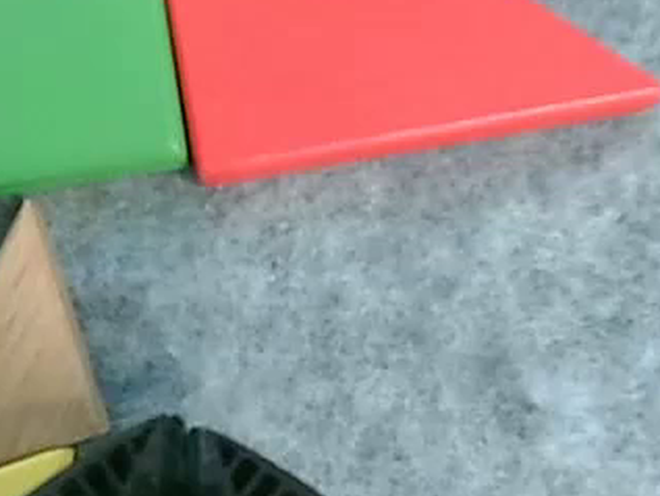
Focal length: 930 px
What depth does the camera see pixel (445, 185) at, in inches? -> Approx. 5.7 in
Find the distance between pixel (316, 32) and pixel (21, 389). Give it in inches. -> Approx. 2.6 in
I'd like the distance from the camera to pixel (316, 32). Give it in inches. -> Approx. 5.4 in
Estimate the camera's range to pixel (592, 154). Give it in inches. -> Approx. 5.8 in
Camera distance of pixel (287, 171), in inches? -> Approx. 5.4 in
Using depth, how far is pixel (287, 171) from pixel (592, 154), in inches? -> Approx. 1.9 in
Report the depth value at pixel (21, 389). Give it in inches. -> Approx. 4.9 in
What is the distance between the camera and pixel (553, 494), in inches? -> Approx. 5.4 in
